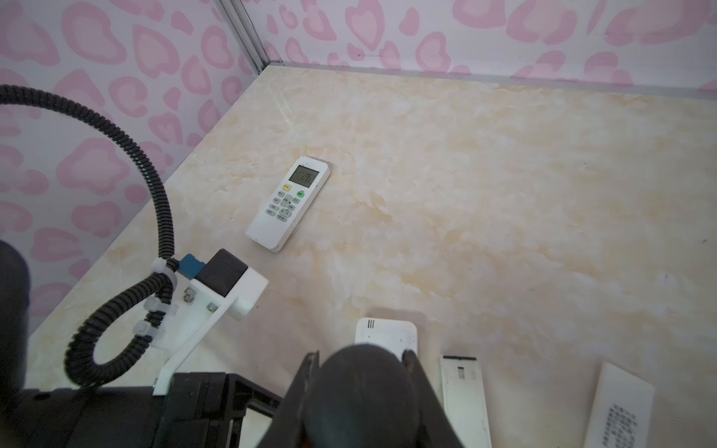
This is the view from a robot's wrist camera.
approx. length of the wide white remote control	5.1 inches
